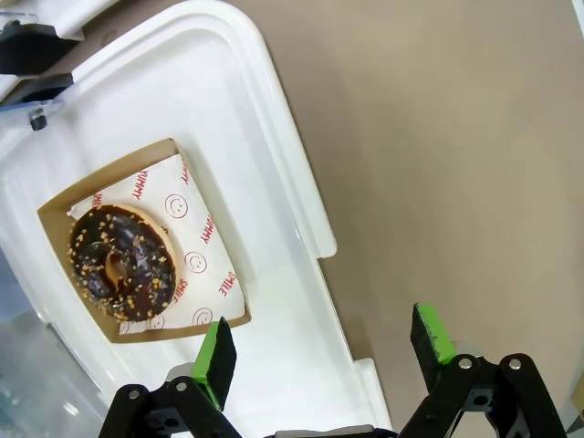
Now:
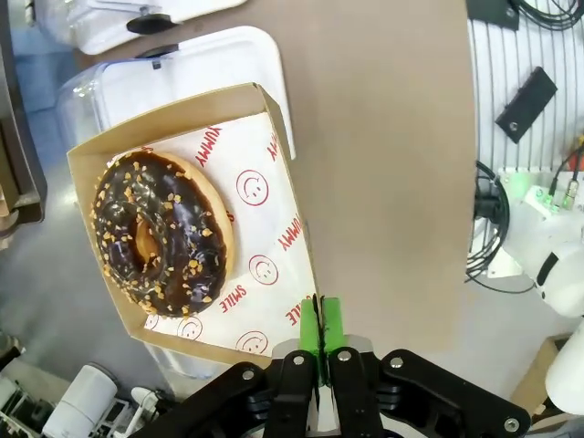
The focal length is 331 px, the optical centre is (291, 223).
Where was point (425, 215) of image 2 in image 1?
[548, 281]
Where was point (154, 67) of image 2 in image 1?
[34, 125]
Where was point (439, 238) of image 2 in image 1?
[563, 306]
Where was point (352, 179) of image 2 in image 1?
[441, 258]
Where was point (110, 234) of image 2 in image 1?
moved
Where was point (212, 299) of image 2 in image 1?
moved
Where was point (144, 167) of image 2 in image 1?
moved
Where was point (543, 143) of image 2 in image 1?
out of view
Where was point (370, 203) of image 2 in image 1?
[471, 290]
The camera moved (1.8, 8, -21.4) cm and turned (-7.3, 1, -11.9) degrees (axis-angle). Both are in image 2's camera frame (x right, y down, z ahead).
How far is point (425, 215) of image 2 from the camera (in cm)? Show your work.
Same point in image 1: (548, 281)
Lens distortion: too large to triangulate
Depth by eye ≈ 45.6 cm
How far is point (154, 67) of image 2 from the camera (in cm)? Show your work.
Same point in image 1: (34, 125)
Lens distortion: too large to triangulate
Depth by eye ≈ 36.7 cm
